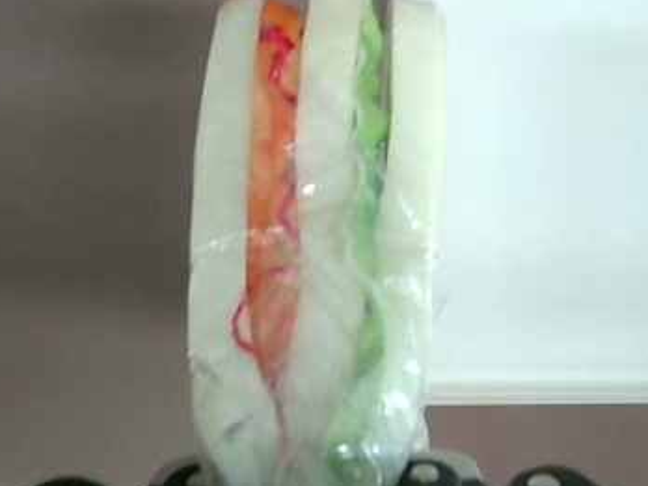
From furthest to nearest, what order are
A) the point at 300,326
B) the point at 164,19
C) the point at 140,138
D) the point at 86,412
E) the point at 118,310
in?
the point at 86,412, the point at 118,310, the point at 140,138, the point at 164,19, the point at 300,326

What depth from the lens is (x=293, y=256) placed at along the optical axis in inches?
4.34

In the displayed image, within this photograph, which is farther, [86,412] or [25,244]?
[86,412]

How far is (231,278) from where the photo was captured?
111 mm

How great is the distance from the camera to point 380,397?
107mm

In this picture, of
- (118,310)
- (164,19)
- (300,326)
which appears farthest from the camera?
(118,310)

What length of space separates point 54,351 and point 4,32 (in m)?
0.160

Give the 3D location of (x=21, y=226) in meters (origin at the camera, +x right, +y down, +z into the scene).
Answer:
(-0.142, -0.009, 0.365)

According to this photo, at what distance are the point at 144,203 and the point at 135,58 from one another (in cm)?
7.0

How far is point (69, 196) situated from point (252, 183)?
0.881 ft

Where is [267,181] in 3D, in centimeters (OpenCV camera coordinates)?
(-0.8, -1.0, 11.3)

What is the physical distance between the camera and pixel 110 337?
39.1 centimetres

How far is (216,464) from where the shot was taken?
0.354 ft

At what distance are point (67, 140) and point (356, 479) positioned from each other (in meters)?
0.283

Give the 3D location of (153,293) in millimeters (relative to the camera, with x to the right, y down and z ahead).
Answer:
(-84, 24, 380)

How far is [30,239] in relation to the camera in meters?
0.368

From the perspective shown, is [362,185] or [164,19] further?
[164,19]

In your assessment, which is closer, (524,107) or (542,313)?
(524,107)

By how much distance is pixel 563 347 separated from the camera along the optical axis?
1.291 feet

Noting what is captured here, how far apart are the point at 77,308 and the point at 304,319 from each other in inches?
11.83

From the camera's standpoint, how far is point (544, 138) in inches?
13.53

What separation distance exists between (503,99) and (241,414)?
0.265 metres

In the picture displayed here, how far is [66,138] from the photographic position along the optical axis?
0.347 m
